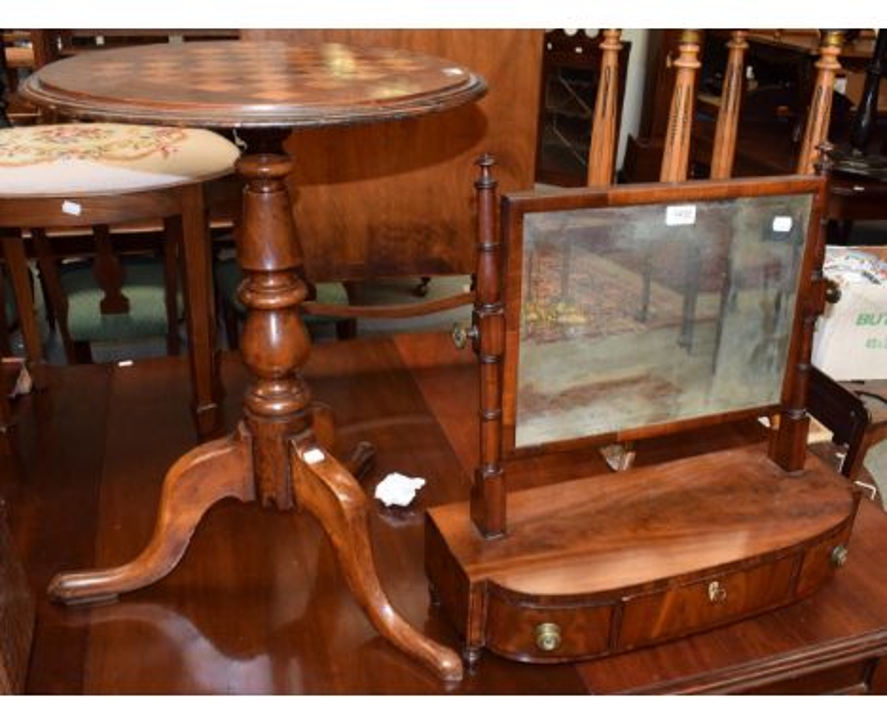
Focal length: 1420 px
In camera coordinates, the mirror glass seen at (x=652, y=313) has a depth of 1.812 m.
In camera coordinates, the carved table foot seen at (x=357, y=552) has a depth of 1.813 m.
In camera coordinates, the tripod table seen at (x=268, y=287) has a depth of 1.805 m.
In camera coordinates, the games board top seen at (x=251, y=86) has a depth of 1.636 m.
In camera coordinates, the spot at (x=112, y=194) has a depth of 2.034 m.
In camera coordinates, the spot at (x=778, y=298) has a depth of 1.855 m.
